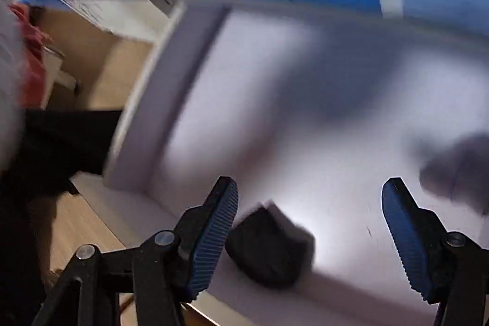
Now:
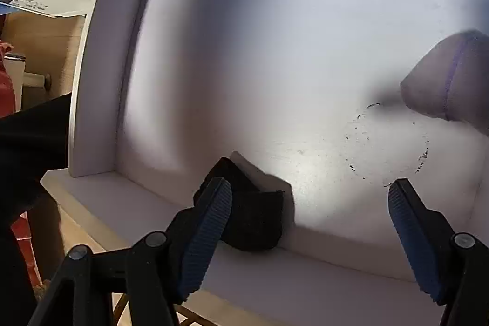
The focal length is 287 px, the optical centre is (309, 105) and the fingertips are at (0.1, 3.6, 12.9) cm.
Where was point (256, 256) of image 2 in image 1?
[272, 292]
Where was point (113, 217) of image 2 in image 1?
[143, 231]
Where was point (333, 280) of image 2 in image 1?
[340, 321]
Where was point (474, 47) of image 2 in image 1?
[482, 147]
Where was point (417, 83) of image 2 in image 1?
[433, 170]
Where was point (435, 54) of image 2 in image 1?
[451, 148]
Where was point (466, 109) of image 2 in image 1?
[468, 194]
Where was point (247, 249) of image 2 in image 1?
[264, 284]
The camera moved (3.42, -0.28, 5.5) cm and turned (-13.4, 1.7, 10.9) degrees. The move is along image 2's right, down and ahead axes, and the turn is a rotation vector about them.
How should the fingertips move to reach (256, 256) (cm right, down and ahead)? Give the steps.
In image 1: (272, 292)
Lens distortion: too large to triangulate
Depth ≈ 23.3 cm
Right of the camera ≈ -4.9 cm
Down from the camera ≈ 13.8 cm
Offset = (right, down, depth) − fingertips = (-4.9, 13.8, 23.3) − (0.1, 3.6, 12.9) = (-5.0, 10.2, 10.4) cm
If I closed now, would that point be between the fingertips? no
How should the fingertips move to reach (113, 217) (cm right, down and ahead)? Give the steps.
In image 1: (143, 231)
Lens distortion: too large to triangulate
Depth ≈ 21.9 cm
Right of the camera ≈ -19.5 cm
Down from the camera ≈ 11.1 cm
Offset = (right, down, depth) − fingertips = (-19.5, 11.1, 21.9) − (0.1, 3.6, 12.9) = (-19.6, 7.5, 9.0) cm
If I closed now, would that point be between the fingertips? no
